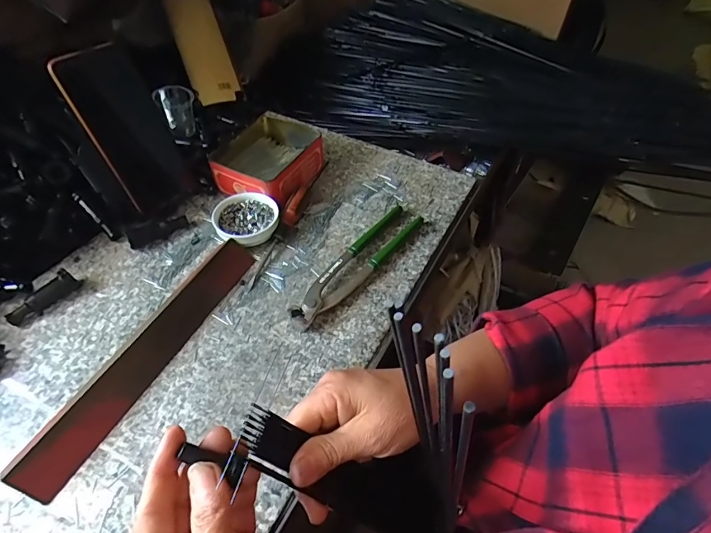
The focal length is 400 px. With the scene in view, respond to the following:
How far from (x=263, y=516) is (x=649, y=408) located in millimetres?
258

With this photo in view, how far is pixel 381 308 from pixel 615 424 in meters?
0.222

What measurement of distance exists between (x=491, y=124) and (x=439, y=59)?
166 millimetres

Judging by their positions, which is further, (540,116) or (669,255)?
(669,255)

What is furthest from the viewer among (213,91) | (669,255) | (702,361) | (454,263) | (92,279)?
(669,255)

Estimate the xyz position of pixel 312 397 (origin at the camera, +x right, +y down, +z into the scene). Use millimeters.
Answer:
(-28, 87, 267)

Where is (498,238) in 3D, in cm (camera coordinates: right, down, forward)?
(60.8, -12.0, 171.4)

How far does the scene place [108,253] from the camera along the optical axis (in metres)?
0.457

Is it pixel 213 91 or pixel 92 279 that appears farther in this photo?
pixel 213 91

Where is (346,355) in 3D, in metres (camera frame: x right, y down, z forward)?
(-0.009, 0.083, 0.374)

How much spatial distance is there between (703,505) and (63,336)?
18.78 inches

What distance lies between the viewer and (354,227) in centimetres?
48.5

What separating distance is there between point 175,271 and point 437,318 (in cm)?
64.4

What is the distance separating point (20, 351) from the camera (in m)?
0.376

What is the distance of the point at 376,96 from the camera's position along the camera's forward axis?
648mm

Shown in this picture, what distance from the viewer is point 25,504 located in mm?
296

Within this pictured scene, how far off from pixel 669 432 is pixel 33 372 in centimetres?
47.5

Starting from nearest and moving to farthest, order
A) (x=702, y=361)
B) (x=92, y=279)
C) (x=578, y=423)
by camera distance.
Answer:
(x=702, y=361) < (x=578, y=423) < (x=92, y=279)

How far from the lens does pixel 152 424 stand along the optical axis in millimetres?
333

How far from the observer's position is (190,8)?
643 mm

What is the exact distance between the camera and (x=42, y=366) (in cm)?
36.6

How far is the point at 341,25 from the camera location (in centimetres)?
70.5

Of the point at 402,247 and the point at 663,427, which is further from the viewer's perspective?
the point at 402,247
